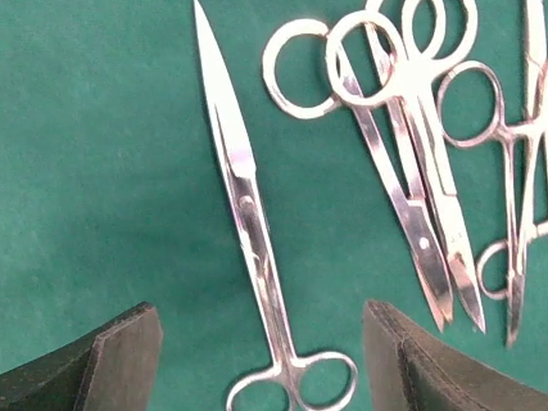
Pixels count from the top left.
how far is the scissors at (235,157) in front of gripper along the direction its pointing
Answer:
4.3 cm
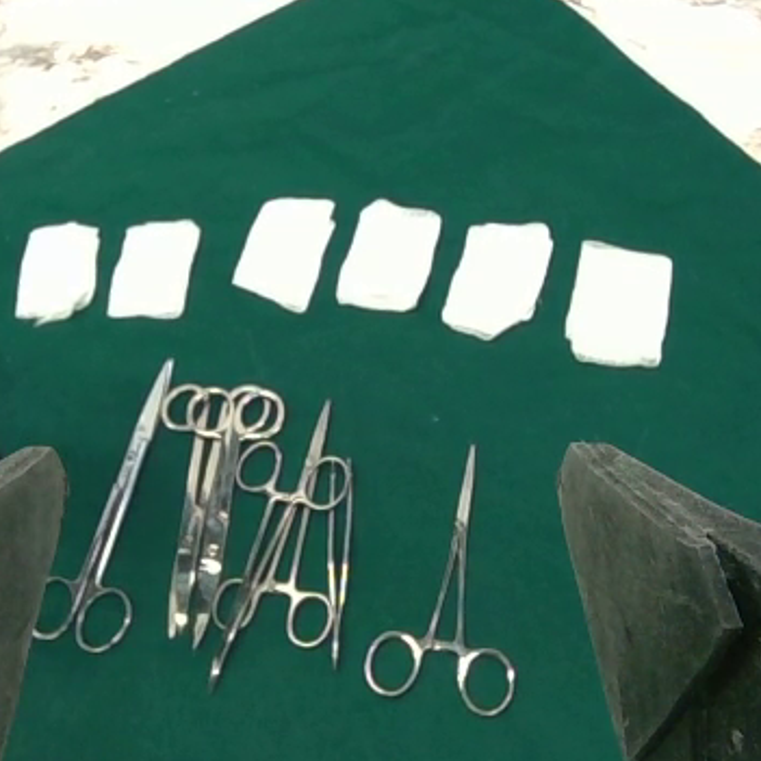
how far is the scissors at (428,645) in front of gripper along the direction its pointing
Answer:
6.4 cm
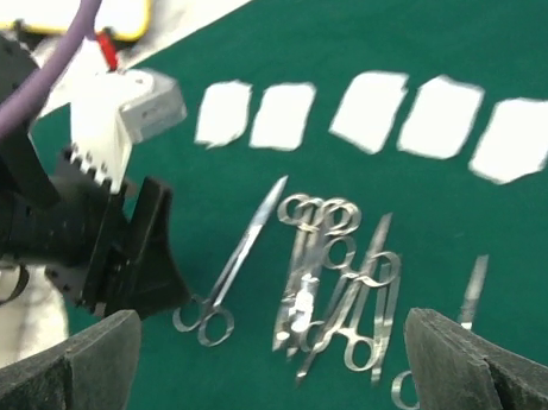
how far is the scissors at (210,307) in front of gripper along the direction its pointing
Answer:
14.5 cm
